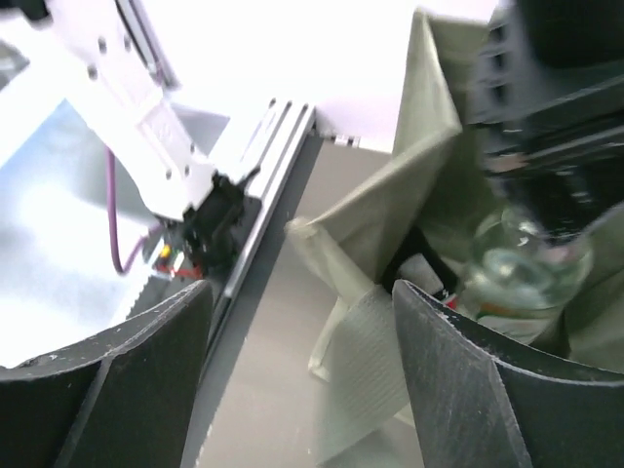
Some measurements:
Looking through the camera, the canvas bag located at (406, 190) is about 23.2 centimetres away.
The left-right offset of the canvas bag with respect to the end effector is 6.1 centimetres to the right.
